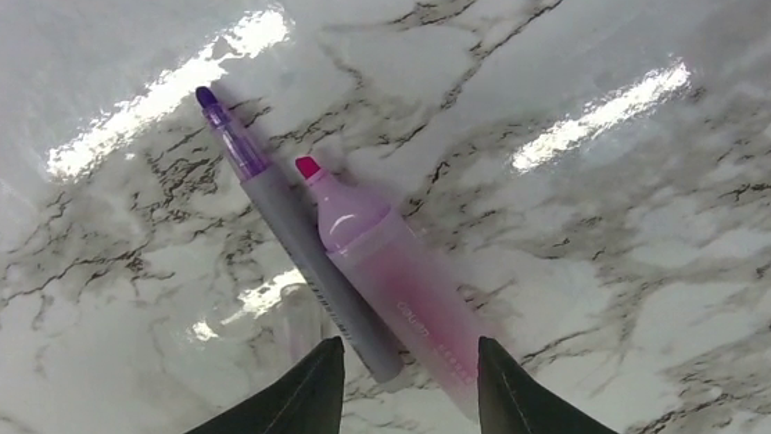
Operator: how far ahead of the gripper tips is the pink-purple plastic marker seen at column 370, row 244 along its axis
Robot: 2.4 centimeters.
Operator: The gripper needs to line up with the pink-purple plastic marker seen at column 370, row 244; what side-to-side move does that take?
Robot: Left by 1.1 centimeters.
